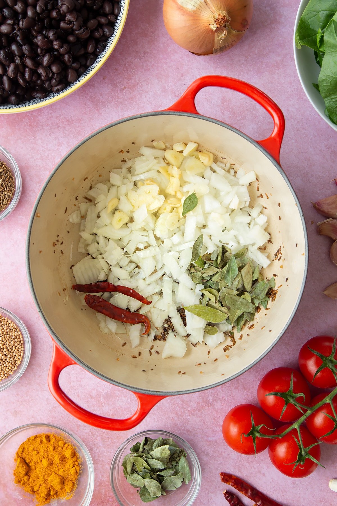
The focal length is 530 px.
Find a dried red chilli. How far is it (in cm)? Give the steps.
Location: (110, 288)
Edge pixels: (72, 285), (150, 302)
Span in the image = √((150 − 72)² + (302 − 285)²) = 80 px
True span ≈ 7.7 cm
Distance = focal length × true span ÷ span in the image = 530 × 7.7 ÷ 80 = 51.0 cm
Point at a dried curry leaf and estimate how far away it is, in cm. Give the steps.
Location: (205, 313)
Edge pixels: (184, 306), (223, 318)
Span in the image = √((223 − 184)² + (318 − 306)²) = 41 px
True span ≈ 3.8 cm
Distance = focal length × true span ÷ span in the image = 530 × 3.8 ÷ 41 = 49.1 cm
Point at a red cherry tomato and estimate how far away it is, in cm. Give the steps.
Location: (291, 452)
Edge pixels: (277, 429), (309, 474)
Span in the image = √((309 − 277)² + (474 − 429)²) = 55 px
True span ≈ 5.3 cm
Distance = focal length × true span ÷ span in the image = 530 × 5.3 ÷ 55 = 51.1 cm
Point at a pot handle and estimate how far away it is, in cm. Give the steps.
Location: (246, 90)
Edge pixels: (190, 84), (283, 128)
Span in the image = √((283 − 190)² + (128 − 84)²) = 103 px
True span ≈ 8.6 cm
Distance = focal length × true span ÷ span in the image = 530 × 8.6 ÷ 103 = 44.3 cm
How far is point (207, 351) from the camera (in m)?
0.512
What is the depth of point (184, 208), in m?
0.488
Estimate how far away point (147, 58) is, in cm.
52.8
